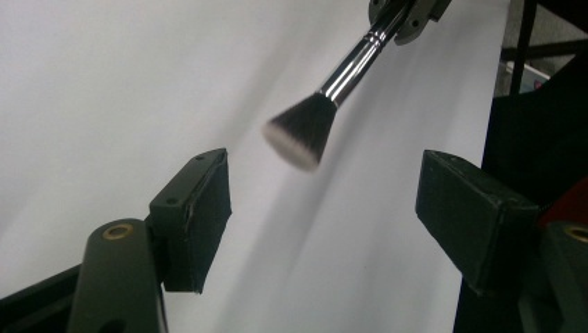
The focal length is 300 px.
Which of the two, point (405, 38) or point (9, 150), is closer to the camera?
point (405, 38)

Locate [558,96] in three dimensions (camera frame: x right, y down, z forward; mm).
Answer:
(224, -60, 254)

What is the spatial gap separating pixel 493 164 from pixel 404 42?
5.97 inches

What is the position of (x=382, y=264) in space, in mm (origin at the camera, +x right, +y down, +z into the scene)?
(59, 65, 201)

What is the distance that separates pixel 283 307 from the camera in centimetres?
18.1

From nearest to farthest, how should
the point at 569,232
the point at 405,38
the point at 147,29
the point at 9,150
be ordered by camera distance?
the point at 569,232 → the point at 405,38 → the point at 9,150 → the point at 147,29

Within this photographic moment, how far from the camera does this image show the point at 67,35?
8.10 inches

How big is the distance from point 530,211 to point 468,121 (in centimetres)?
21.0

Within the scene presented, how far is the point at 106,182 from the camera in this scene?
0.182m

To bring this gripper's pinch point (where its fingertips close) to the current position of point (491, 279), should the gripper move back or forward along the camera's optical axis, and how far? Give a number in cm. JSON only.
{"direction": "back", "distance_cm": 3.9}

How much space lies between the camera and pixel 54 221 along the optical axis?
0.171 metres

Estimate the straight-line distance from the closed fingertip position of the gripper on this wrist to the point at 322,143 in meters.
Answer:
0.021

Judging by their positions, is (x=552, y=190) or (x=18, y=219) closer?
(x=18, y=219)

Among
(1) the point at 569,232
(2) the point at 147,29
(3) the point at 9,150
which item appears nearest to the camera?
(1) the point at 569,232

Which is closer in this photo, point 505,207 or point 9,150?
point 505,207

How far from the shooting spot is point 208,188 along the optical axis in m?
0.085

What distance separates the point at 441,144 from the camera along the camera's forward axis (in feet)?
0.782

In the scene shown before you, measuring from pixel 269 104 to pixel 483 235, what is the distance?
17.2 cm

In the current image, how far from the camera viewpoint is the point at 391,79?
0.814 feet

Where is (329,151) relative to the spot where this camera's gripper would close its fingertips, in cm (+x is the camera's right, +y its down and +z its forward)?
(1.6, -1.3, 10.6)

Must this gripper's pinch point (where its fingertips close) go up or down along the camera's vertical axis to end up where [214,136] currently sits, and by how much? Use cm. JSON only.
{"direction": "up", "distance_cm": 2.2}

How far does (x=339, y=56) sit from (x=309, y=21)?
3.9cm

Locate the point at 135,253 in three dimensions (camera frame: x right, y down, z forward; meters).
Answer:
(-0.033, 0.018, 0.062)

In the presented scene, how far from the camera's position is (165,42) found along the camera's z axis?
21.9cm

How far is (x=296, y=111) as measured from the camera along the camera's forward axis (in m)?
0.127

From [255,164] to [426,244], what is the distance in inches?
5.20

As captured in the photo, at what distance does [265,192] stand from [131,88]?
11.6cm
